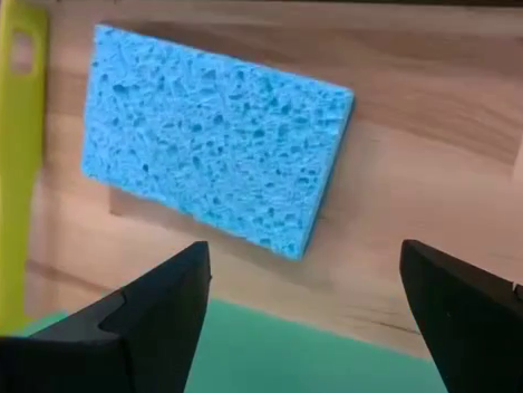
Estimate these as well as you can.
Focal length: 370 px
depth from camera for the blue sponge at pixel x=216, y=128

Around 0.132 metres

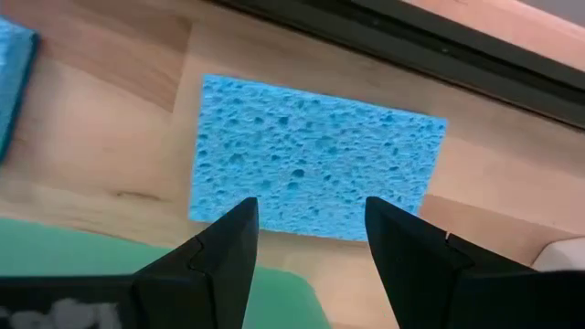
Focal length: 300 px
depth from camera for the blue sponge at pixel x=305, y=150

Around 0.124 metres

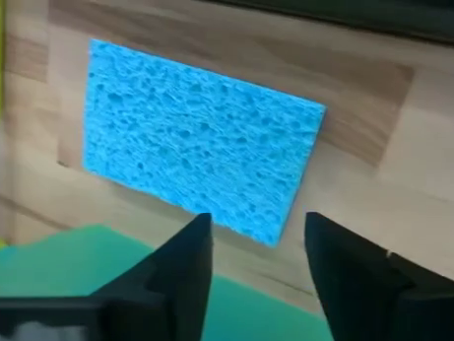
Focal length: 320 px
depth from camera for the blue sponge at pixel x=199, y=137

Around 0.133 metres

